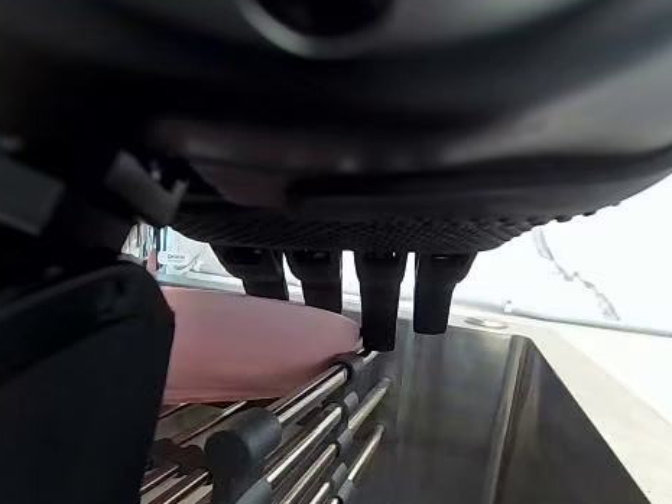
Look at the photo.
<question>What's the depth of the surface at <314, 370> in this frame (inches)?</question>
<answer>4.9in</answer>
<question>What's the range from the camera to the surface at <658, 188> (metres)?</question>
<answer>0.360m</answer>
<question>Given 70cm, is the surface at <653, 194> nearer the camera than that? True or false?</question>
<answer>True</answer>
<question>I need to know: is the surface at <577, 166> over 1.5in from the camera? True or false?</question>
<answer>True</answer>
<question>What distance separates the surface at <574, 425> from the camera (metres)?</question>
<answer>0.096m</answer>
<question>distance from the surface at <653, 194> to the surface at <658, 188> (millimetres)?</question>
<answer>6mm</answer>
